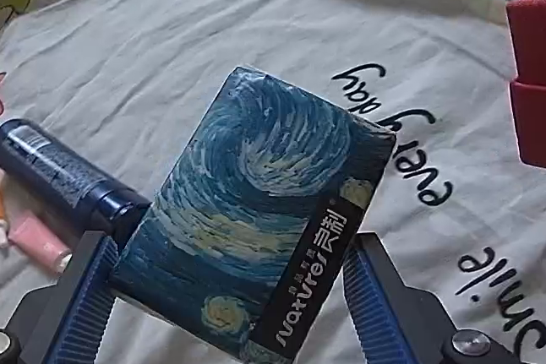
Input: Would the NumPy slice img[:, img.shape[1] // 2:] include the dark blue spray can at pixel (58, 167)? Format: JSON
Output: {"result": "no"}
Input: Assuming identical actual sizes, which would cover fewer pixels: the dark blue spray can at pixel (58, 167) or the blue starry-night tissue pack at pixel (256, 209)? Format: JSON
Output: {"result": "the dark blue spray can"}
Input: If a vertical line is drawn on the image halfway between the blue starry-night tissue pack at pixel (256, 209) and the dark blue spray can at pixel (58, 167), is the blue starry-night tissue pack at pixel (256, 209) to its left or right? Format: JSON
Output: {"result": "right"}
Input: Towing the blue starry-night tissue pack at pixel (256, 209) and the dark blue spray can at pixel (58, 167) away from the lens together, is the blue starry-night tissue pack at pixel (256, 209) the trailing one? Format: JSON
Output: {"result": "yes"}
